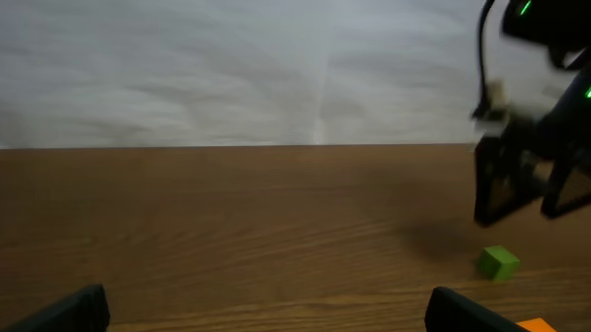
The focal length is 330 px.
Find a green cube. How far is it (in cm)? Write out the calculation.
Pixel: (497, 263)
Opposite edges: (489, 279), (505, 248)
Apparent size = √((505 − 489)² + (279 − 248)²) = 35 px
Real size ≈ 4.0 cm
Distance = focal length × real size ÷ apparent size = 330 × 4.0 ÷ 35 = 37.7 cm
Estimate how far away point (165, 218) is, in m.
0.430
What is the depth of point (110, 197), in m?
0.463
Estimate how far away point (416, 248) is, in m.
0.412
